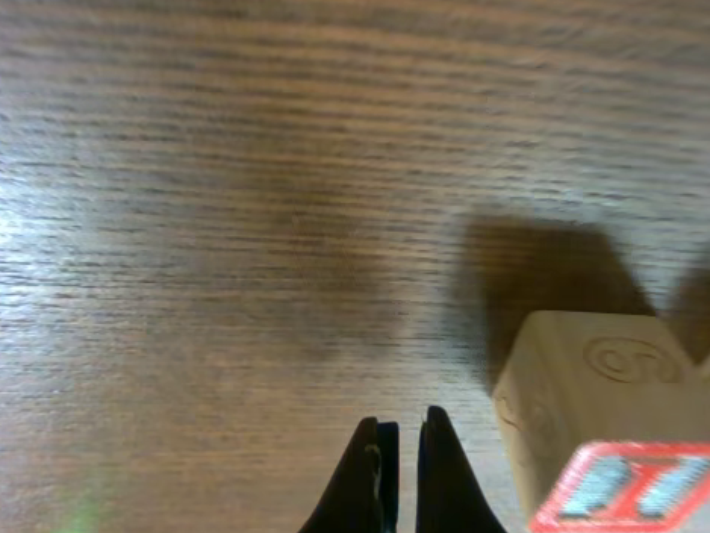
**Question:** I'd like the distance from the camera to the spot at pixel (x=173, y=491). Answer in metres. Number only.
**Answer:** 0.133

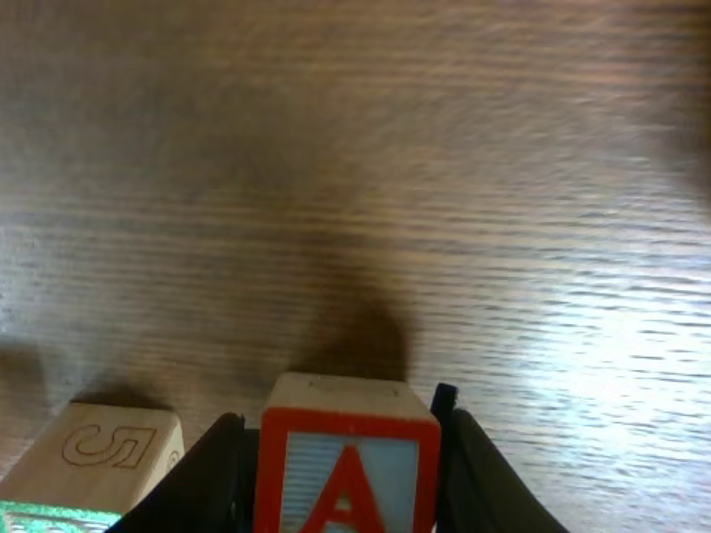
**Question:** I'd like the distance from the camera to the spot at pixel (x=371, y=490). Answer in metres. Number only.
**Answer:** 0.076

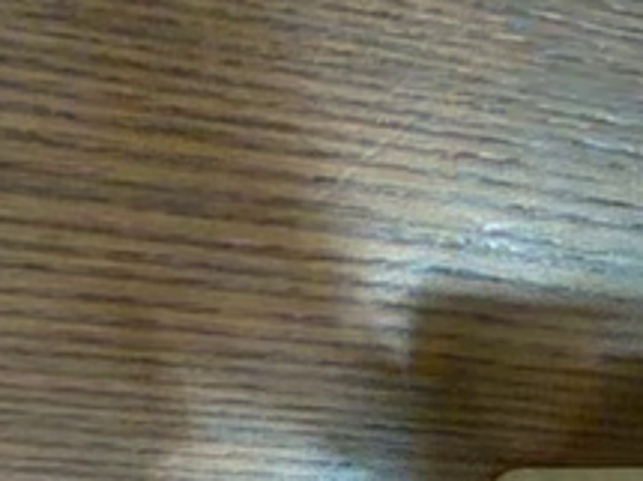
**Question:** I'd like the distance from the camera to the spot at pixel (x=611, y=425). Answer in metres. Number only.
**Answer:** 0.105

